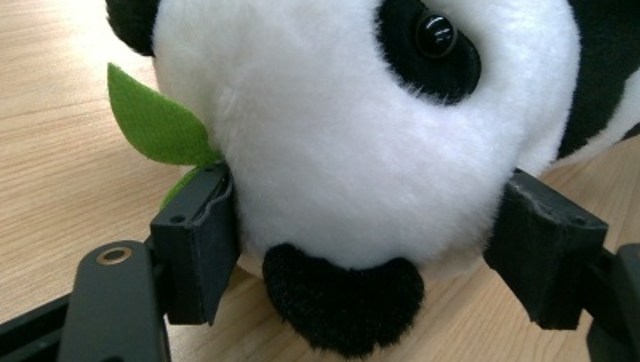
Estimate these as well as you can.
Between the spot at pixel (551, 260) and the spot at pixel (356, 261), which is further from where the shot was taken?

the spot at pixel (356, 261)

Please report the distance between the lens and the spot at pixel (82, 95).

6.2 in

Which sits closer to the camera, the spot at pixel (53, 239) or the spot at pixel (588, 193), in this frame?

the spot at pixel (53, 239)

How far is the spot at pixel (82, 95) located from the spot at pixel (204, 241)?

5.2 in

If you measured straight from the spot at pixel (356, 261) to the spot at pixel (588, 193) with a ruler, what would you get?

7.2 in

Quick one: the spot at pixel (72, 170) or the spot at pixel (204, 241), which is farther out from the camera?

the spot at pixel (72, 170)

